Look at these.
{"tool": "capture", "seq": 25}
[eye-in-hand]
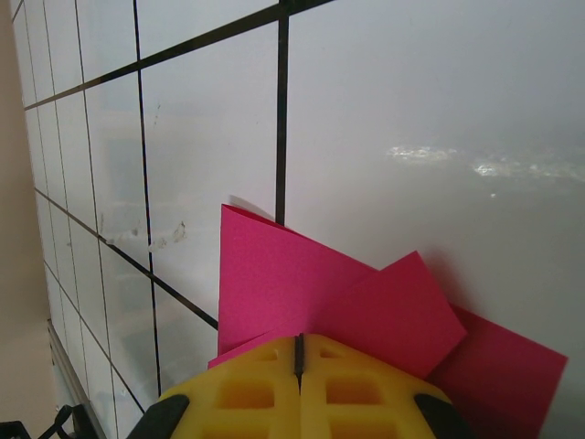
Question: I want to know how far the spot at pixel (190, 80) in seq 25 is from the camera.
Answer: 12.7 cm

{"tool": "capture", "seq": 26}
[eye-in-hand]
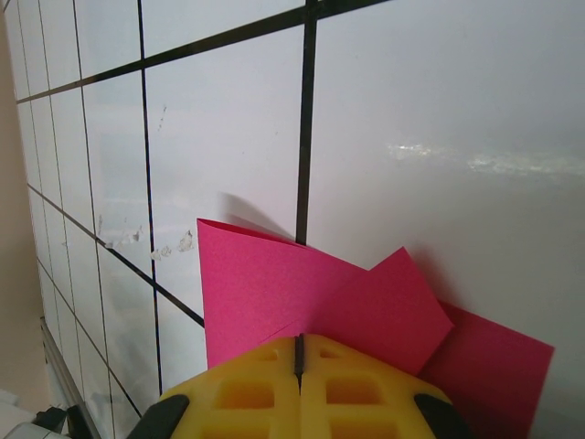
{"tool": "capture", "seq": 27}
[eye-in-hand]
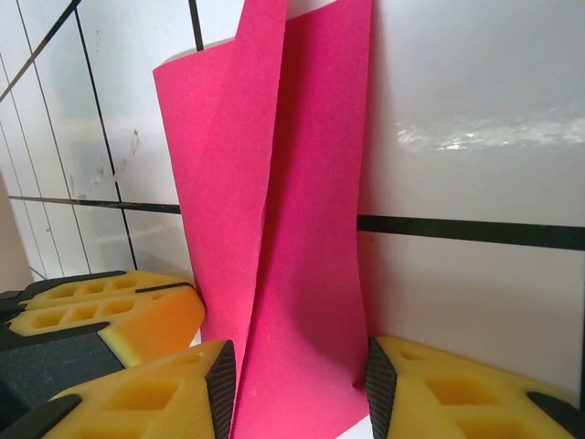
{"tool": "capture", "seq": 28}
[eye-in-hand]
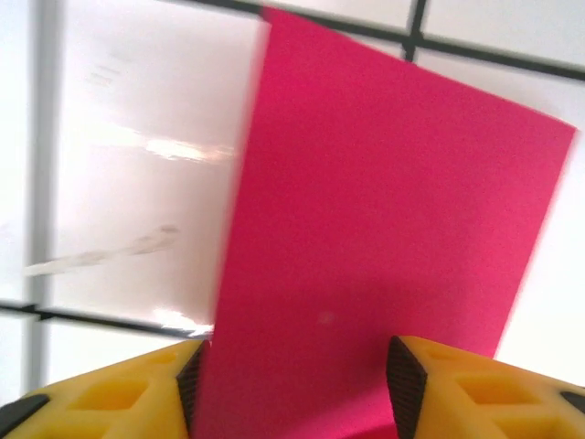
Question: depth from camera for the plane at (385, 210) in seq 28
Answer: 10.2 cm

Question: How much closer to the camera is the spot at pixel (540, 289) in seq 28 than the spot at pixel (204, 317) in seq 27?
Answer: 3.2 cm

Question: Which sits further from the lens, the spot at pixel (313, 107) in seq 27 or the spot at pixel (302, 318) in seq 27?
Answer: the spot at pixel (302, 318) in seq 27

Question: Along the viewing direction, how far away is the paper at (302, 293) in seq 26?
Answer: 9.4 cm

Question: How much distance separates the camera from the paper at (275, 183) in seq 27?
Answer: 9.8 cm

